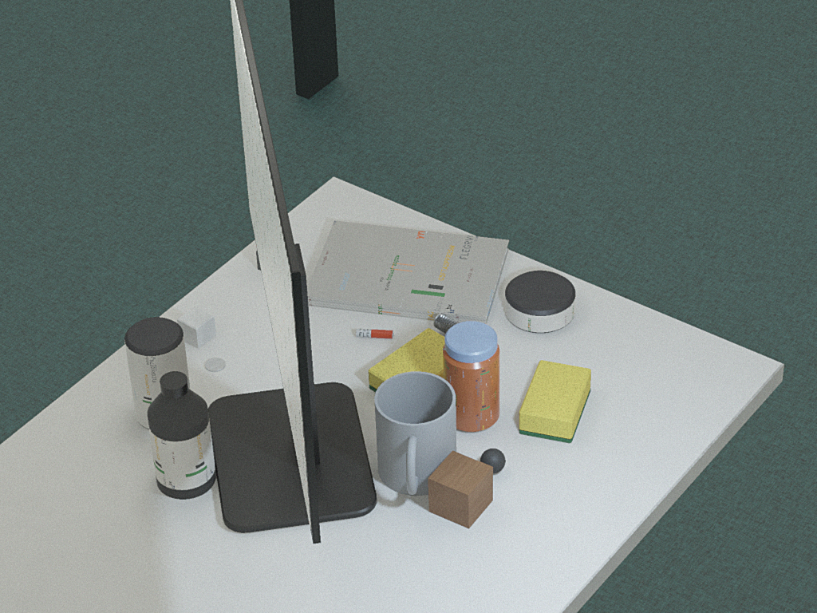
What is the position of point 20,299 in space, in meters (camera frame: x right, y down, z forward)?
(-0.703, -0.012, 3.999)

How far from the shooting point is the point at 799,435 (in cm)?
366.4

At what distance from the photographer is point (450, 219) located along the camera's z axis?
414.7 cm

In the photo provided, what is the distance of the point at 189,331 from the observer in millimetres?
2625

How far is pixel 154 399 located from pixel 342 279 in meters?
0.329

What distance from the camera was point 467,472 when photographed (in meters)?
2.381

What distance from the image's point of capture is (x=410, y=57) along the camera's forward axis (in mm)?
4579

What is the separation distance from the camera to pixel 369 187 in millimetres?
4232

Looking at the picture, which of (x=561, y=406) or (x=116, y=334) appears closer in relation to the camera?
(x=561, y=406)

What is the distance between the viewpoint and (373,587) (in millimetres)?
2325

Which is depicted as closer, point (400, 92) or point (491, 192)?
point (491, 192)

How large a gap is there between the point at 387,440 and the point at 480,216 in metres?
1.793

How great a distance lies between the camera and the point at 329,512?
2398 mm

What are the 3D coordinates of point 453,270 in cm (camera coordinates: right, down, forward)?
(5.5, -4.4, 271.0)

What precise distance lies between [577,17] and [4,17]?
4.033 ft

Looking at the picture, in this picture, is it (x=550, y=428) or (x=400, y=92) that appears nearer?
(x=550, y=428)

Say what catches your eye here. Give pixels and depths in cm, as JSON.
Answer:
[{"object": "can", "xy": [152, 359], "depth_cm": 244.8}, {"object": "monitor", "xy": [262, 416], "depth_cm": 252.2}]

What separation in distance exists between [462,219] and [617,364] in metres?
1.580
